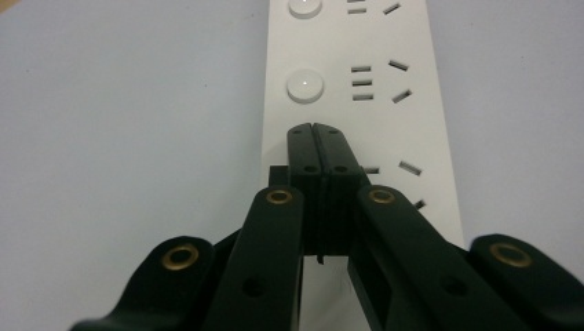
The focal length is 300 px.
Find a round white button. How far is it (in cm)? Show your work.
Location: (305, 84)
Edges: (287, 86), (322, 86)
Size in the image = 322 - 287 = 35 px
Actual size ≈ 1.5 cm
Distance from the camera = focal length × actual size / size in the image = 300 × 1.5 / 35 = 12.9 cm
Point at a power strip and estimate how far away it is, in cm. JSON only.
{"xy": [351, 75], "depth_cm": 12.4}
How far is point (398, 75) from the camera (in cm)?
12.1
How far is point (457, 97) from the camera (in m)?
0.15
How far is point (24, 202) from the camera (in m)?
0.17
